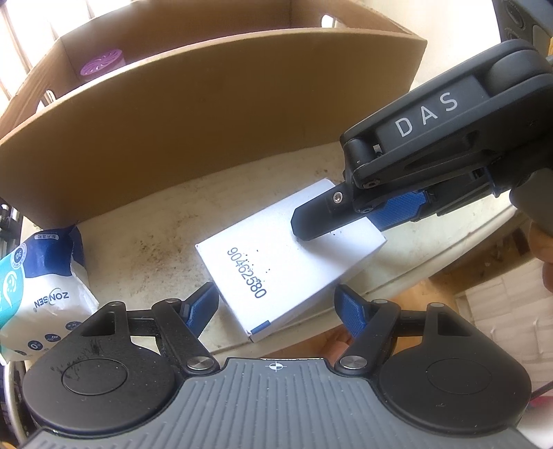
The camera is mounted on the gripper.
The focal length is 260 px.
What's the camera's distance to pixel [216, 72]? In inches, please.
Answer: 5in
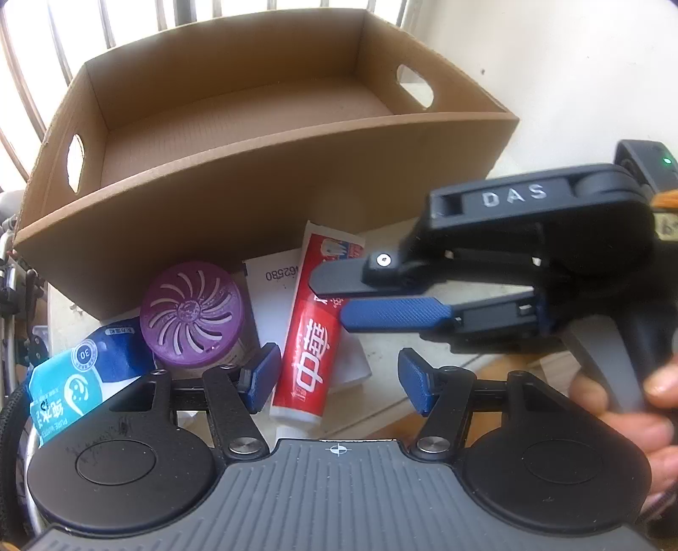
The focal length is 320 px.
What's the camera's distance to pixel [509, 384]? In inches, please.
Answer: 3in
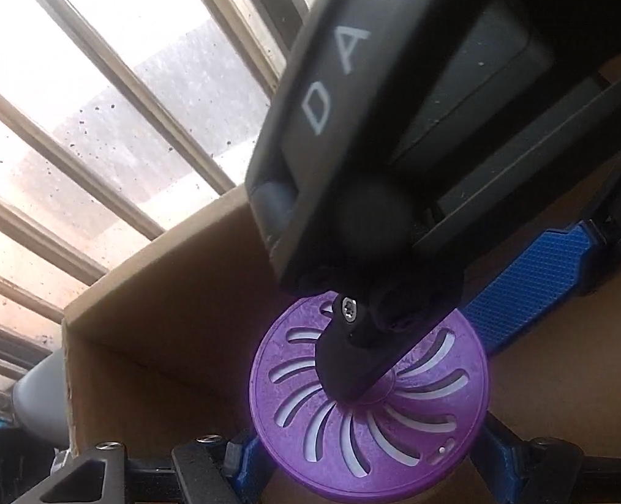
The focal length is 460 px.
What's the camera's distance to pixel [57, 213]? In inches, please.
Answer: 22in
